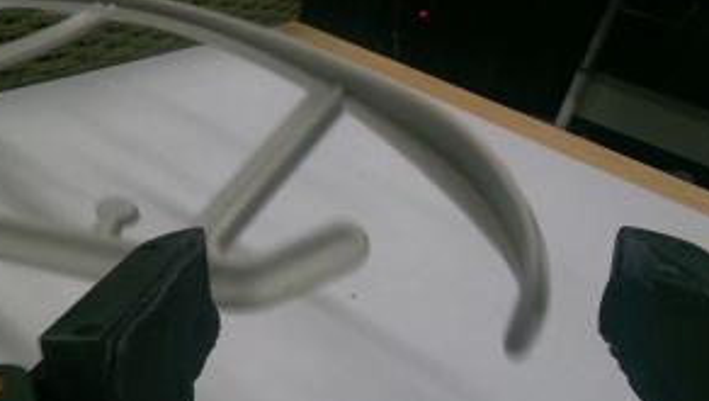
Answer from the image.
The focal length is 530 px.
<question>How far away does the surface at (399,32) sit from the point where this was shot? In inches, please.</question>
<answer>Approximately 74.5 in</answer>
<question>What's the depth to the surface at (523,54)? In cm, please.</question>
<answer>Approximately 167.7 cm</answer>
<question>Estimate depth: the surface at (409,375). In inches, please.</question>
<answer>Approximately 8.9 in</answer>
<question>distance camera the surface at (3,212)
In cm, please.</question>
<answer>Approximately 26.4 cm</answer>
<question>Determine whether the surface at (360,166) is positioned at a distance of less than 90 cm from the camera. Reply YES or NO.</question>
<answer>YES</answer>
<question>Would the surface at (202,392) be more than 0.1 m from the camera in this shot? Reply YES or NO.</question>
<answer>YES</answer>
